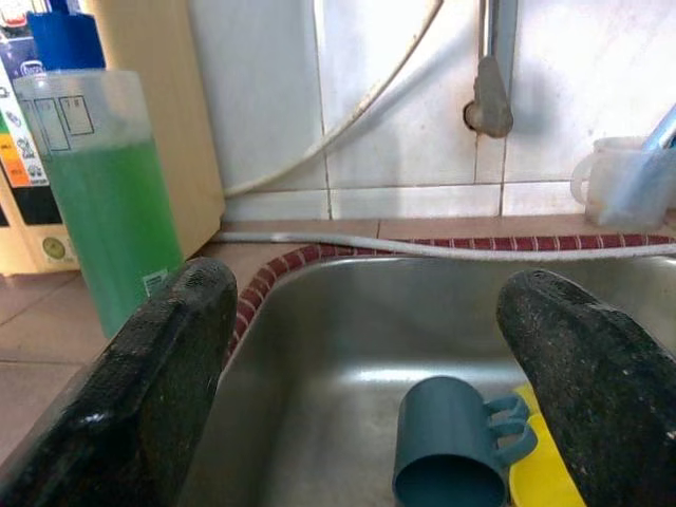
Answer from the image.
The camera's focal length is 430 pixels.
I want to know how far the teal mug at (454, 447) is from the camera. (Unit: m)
0.299 m
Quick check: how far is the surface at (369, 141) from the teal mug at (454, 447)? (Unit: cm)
30.7 cm
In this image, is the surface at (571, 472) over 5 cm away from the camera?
yes
